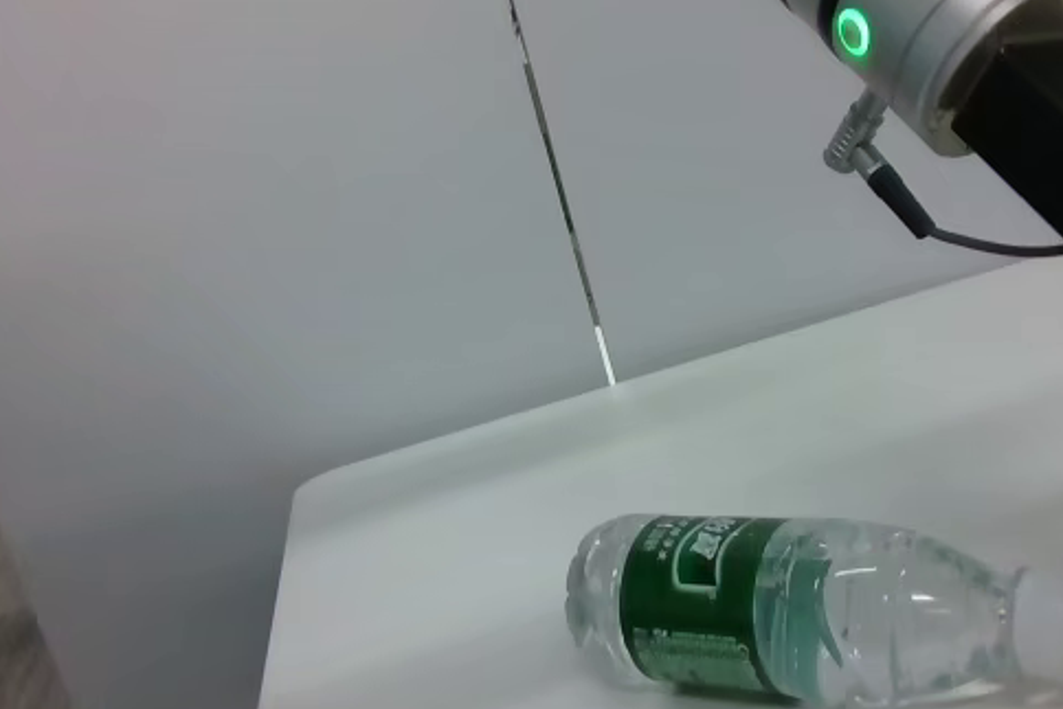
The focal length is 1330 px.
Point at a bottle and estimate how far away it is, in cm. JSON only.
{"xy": [822, 613], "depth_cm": 41.7}
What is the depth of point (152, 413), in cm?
83.6
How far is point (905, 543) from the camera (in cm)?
42.5
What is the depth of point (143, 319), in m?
0.819
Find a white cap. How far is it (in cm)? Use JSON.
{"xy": [1055, 620], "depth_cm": 38.7}
